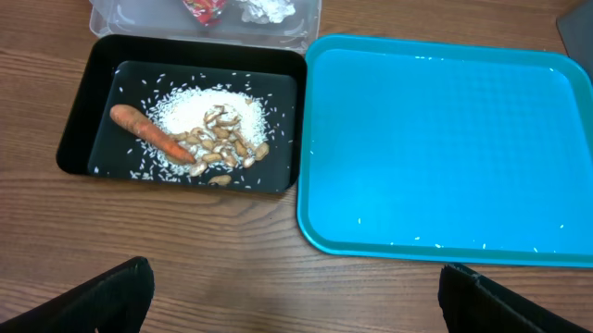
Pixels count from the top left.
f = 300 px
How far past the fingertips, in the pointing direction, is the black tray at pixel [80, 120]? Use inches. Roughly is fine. 10 in
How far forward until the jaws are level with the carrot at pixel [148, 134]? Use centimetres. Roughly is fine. 27 cm
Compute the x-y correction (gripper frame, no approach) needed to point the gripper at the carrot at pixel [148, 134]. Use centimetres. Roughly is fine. 18 cm to the left, then 5 cm down
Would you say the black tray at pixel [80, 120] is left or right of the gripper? Left
